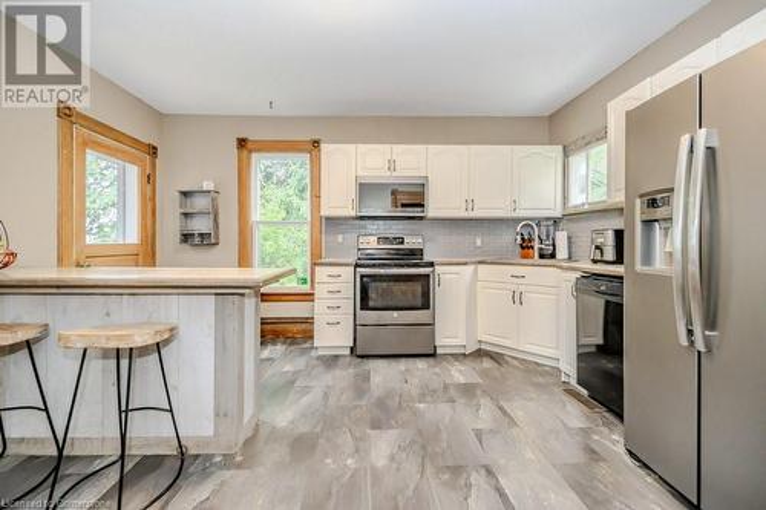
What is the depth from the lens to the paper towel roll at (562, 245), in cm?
450.8
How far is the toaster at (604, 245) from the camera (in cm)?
327.3
